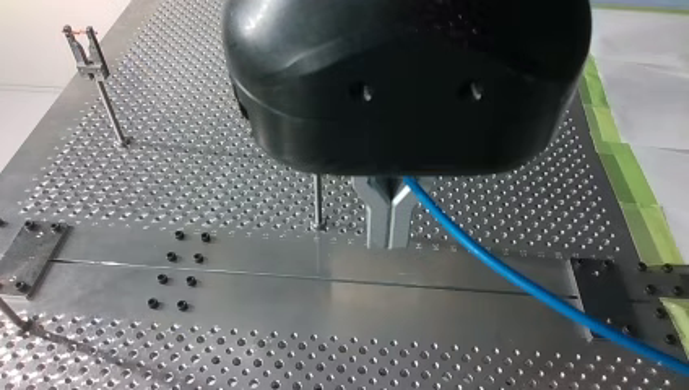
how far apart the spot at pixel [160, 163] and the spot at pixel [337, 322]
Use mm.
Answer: About 331 mm.
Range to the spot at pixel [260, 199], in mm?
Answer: About 616 mm.
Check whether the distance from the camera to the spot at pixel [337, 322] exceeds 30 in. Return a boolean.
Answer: False
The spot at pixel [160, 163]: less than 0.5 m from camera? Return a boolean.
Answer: False
